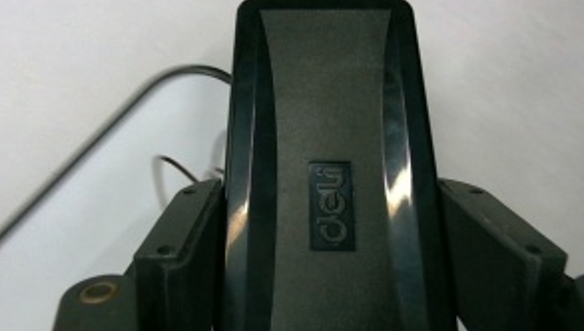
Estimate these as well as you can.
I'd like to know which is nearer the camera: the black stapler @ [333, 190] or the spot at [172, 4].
the black stapler @ [333, 190]
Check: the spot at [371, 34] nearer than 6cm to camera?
no
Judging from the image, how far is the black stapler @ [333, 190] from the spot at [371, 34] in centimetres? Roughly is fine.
about 4cm
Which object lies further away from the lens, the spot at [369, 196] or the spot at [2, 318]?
the spot at [2, 318]
